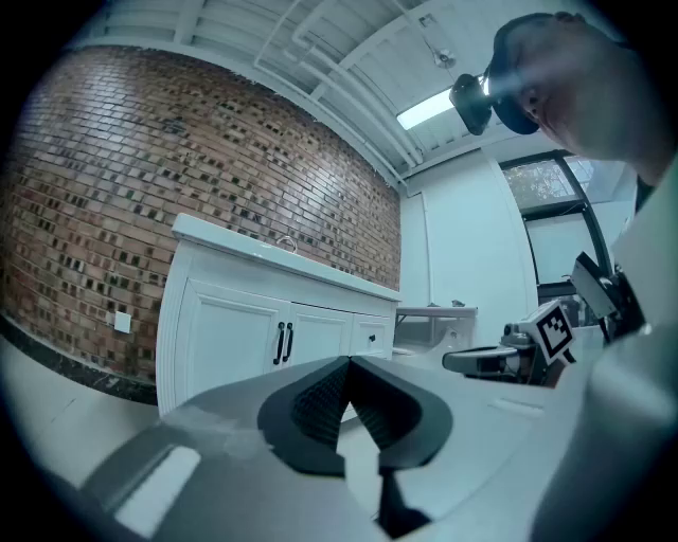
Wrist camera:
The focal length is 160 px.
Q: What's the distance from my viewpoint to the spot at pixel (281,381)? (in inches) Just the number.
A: 2.7
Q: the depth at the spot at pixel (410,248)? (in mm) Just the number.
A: 1795
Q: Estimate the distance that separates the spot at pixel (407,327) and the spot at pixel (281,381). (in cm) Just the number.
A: 169.5
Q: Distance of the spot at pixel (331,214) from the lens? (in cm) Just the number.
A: 124.9
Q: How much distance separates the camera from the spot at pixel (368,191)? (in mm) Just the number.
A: 1608
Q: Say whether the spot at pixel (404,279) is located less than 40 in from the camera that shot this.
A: No.
